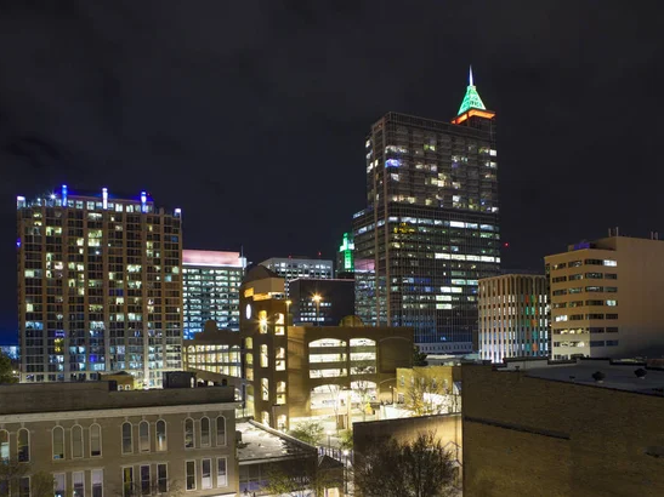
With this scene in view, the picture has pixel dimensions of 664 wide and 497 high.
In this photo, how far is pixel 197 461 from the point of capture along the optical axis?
44.5 meters

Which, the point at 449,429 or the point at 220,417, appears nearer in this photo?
the point at 220,417

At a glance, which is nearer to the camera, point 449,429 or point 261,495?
point 261,495

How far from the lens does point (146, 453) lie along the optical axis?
4291cm

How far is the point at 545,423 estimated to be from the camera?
35.3 metres

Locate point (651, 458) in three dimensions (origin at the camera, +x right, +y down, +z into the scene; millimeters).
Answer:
(15638, 10327, 28709)

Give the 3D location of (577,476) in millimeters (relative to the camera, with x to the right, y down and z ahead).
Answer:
(13772, 12866, 32847)

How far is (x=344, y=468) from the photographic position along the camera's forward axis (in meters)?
50.8

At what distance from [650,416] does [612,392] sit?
2378 millimetres

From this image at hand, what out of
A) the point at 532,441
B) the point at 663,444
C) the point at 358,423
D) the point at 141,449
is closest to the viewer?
the point at 663,444

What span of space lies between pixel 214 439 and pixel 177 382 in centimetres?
597

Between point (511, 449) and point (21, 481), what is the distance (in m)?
33.0

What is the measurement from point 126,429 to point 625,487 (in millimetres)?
32791

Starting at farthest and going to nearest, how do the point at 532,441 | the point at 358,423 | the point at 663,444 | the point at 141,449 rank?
the point at 358,423 → the point at 141,449 → the point at 532,441 → the point at 663,444

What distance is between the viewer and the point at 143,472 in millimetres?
42846

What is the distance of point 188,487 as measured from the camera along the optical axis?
4400 cm

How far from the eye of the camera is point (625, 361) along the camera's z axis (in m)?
47.2

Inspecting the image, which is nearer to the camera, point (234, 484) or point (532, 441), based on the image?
point (532, 441)

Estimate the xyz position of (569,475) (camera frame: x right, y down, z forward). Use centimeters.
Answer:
(1359, 1302, 3341)

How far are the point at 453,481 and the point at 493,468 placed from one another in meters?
8.45

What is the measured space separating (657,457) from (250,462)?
1203 inches

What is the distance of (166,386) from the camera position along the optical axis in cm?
4782

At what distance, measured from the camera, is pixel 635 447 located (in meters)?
29.6
